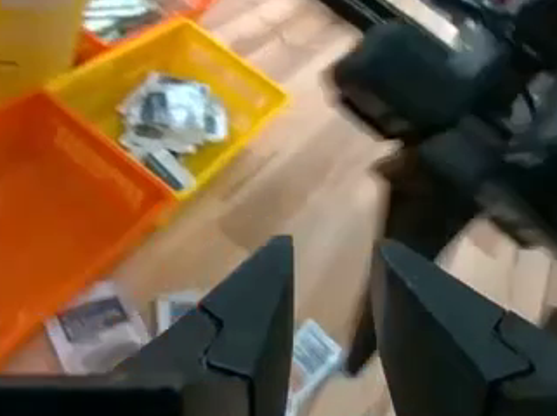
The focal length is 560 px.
Query: Is the orange basket @ (x=14, y=201) to the right of the gripper? Reply YES or NO.
Result: NO
Query: Would moving the gripper ahead by 140 mm leave its fingertips short of the orange basket @ (x=14, y=201)? Reply YES or NO.
Result: YES
